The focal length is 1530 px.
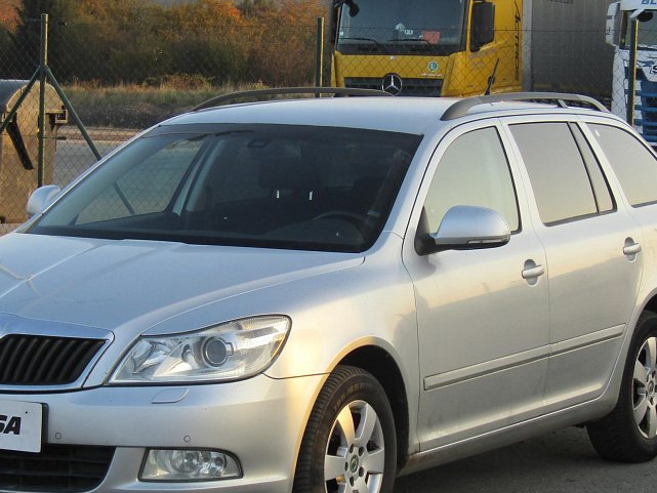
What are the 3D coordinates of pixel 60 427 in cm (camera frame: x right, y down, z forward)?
(-82, 56, 464)

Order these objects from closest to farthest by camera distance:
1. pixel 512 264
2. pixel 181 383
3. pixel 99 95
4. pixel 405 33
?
pixel 181 383
pixel 512 264
pixel 405 33
pixel 99 95

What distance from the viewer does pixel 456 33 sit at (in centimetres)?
2361

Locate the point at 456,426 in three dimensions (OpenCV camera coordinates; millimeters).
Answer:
(477, 672, 5701)

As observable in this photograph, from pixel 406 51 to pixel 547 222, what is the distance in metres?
18.1

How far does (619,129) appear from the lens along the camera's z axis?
7325 mm

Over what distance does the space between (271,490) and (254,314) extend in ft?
1.83

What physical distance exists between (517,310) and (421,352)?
67 centimetres

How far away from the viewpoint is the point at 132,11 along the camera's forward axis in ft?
201

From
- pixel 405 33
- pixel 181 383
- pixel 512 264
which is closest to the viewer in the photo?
pixel 181 383

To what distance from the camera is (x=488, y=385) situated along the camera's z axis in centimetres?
580

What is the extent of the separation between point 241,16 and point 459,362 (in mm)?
51262

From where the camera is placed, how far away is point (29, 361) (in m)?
4.72

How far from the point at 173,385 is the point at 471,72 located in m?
19.4

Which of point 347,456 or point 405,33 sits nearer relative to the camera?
point 347,456

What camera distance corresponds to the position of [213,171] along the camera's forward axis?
6121 mm

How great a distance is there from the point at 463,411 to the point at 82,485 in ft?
5.30

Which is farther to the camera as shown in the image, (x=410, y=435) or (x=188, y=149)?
(x=188, y=149)

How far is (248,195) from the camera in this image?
19.4 ft

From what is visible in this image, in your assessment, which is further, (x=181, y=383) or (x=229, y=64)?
(x=229, y=64)

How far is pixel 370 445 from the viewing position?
523 centimetres

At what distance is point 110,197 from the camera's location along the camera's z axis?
20.8 feet

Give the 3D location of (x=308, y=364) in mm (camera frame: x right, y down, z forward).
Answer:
(-65, 374, 4845)
